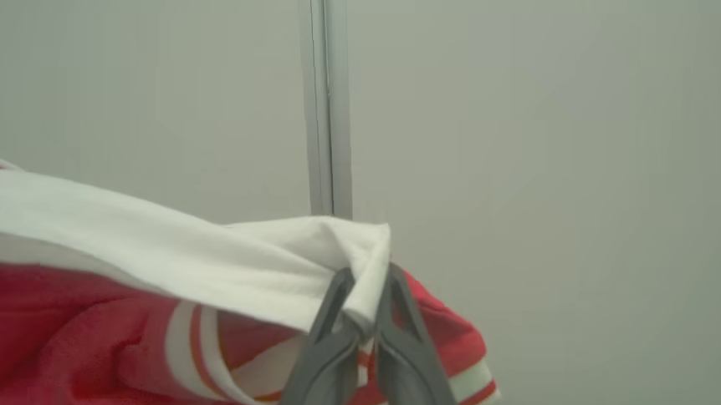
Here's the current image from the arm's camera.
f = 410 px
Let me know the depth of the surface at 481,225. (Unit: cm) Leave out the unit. 63.0
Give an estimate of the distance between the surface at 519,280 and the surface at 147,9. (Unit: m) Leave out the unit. 0.745
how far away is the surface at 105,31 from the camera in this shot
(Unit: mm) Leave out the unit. 718
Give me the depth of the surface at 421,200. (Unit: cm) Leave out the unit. 64.4
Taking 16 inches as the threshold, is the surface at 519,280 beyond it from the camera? yep
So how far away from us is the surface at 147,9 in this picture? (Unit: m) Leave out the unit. 0.703
